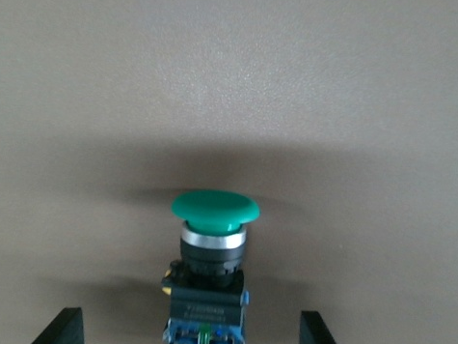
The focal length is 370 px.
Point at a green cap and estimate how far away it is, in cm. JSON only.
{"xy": [211, 212], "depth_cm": 15.7}
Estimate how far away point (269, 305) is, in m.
0.19
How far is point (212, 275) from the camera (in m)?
0.16
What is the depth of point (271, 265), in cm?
18.7
